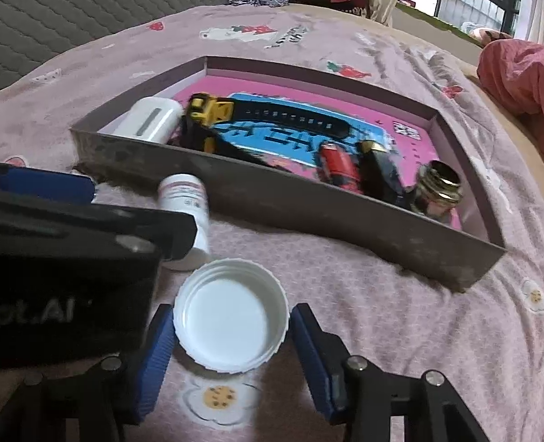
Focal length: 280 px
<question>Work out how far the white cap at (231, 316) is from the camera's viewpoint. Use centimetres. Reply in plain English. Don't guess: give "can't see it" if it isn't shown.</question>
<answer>Looking through the camera, the white cap at (231, 316) is about 11.5 cm away.</answer>
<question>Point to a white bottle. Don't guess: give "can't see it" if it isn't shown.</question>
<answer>(184, 199)</answer>
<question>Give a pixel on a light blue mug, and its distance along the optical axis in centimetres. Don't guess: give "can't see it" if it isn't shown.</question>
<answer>can't see it</answer>
